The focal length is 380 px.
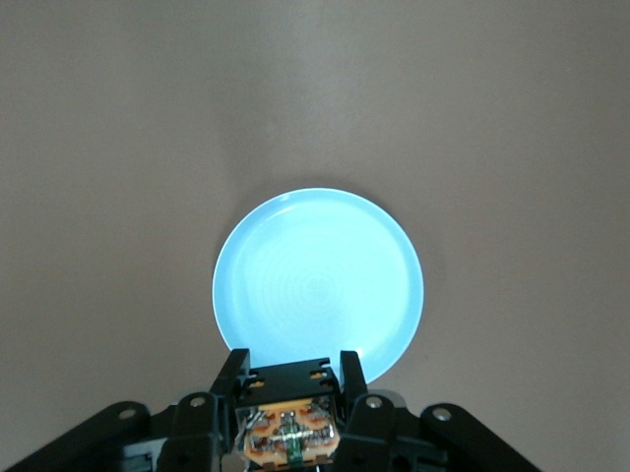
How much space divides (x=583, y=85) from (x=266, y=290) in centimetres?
34.6

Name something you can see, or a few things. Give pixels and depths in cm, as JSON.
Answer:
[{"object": "blue plate", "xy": [318, 280], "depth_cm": 34.9}, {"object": "switch", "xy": [289, 419], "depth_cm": 12.8}]

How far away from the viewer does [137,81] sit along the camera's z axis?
33.4 cm

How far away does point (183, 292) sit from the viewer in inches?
13.83

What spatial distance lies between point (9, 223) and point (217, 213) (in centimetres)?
18.7

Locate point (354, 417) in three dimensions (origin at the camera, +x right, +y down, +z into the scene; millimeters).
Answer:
(11, 51, 109)

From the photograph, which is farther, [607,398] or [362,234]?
[607,398]

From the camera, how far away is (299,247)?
346 millimetres

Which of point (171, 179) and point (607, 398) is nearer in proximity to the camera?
point (171, 179)

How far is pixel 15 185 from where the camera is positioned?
0.339m

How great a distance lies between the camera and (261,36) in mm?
335

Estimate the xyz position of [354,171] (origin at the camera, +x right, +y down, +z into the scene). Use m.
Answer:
(0.033, -0.062, 0.347)

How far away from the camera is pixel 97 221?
0.344 meters

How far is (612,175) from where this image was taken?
1.161 ft

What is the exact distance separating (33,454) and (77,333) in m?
0.304

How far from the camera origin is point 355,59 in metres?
0.339

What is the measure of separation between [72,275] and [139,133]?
0.144 meters
